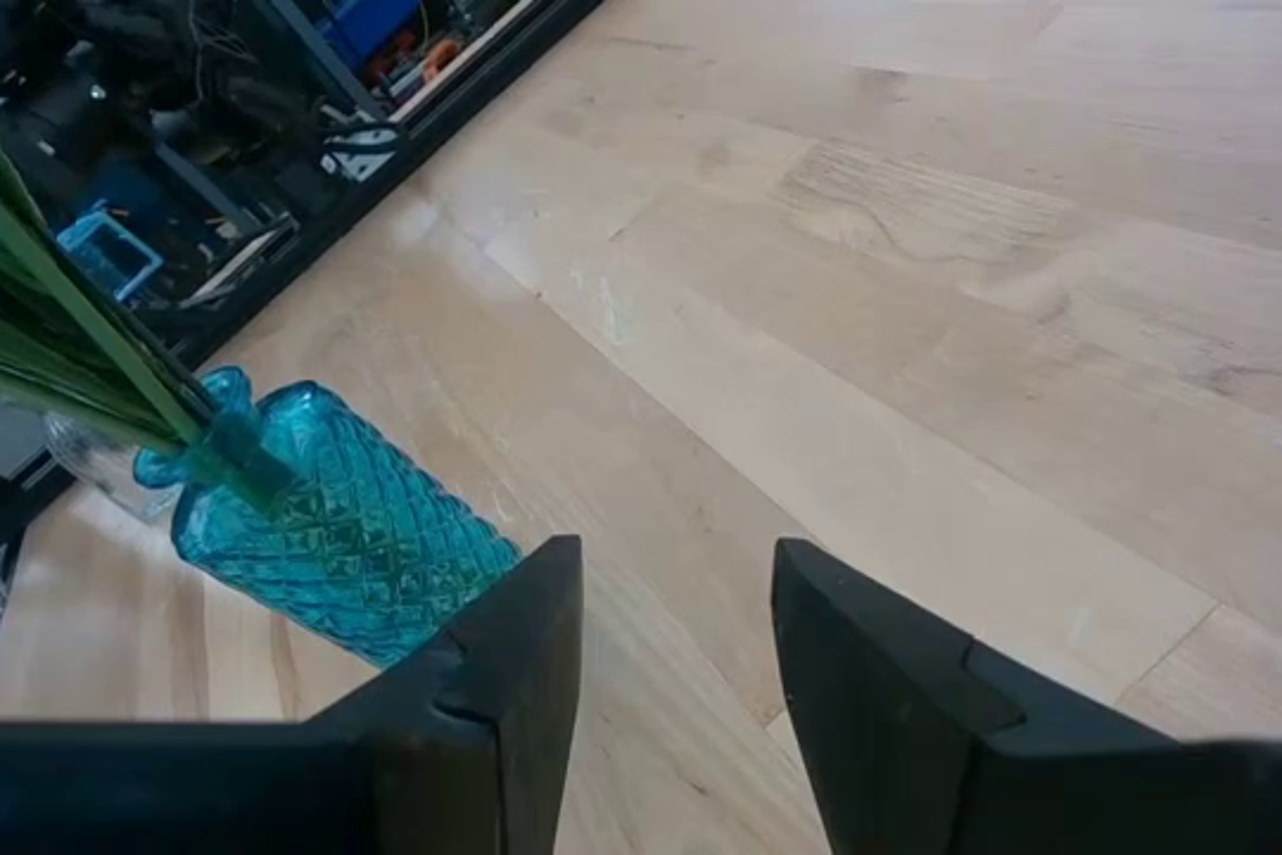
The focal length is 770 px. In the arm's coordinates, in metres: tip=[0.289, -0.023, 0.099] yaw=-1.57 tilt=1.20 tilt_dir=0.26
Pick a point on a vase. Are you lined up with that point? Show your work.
Vase: pixel (335, 547)
Where the gripper would land, going straight down: (925, 783)
Offset right in the image: about -0.107 m
Offset up in the image: about 0.051 m
Image right, in the arm's axes = (cos(yaw), sin(yaw)) = (cos(-1.57), sin(-1.57)) = (0.001, -1.000)
Image up, in the arm's axes = (-sin(yaw), cos(yaw)) = (1.000, 0.001)
Move = offset right * image right + offset up * image up = -0.107 * (0.001, -1.000) + 0.051 * (1.000, 0.001) = (0.051, 0.107) m
Goal = tip + move = (0.289, -0.023) + (0.051, 0.107) = (0.340, 0.084) m
Length of the move = sqrt(0.051^2 + 0.107^2) = 0.119 m
Lined up (within 0.02 m)? 0.119 >= 0.02, so no
